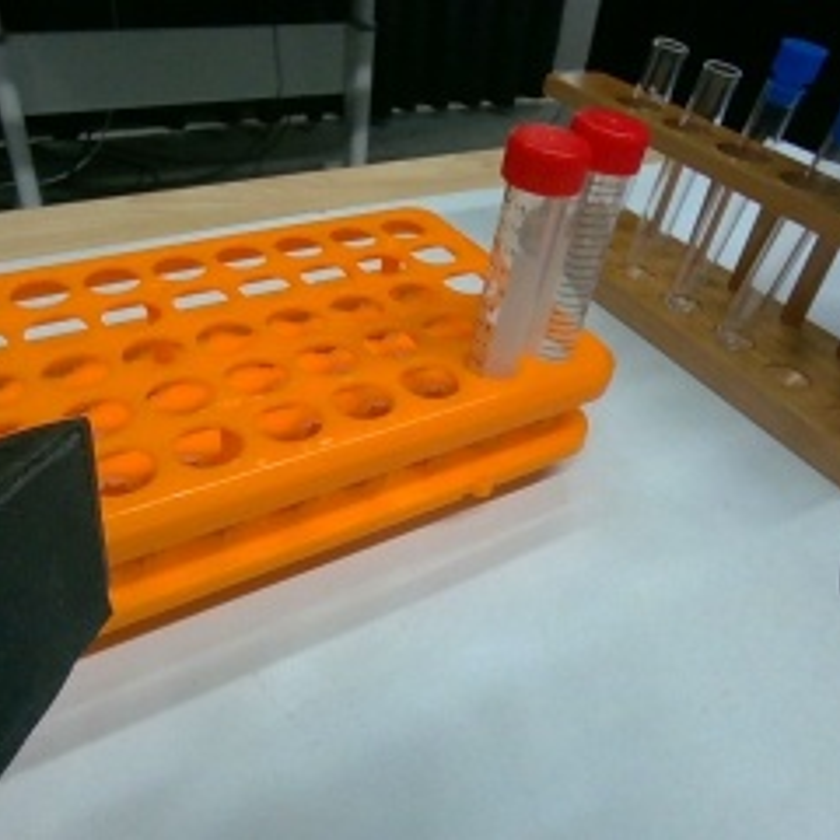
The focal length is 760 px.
### How wide is the red cap near [544, 166] from the gripper's point of view?
2 cm

### Now find how far the orange rack near [250, 355] is from the wooden rack near [806, 383].
22 cm

### Which is farther out, the wooden rack near [806, 383] or the orange rack near [250, 355]?
The wooden rack

### Depth of the red cap near [544, 166] from the viewer?
18 cm

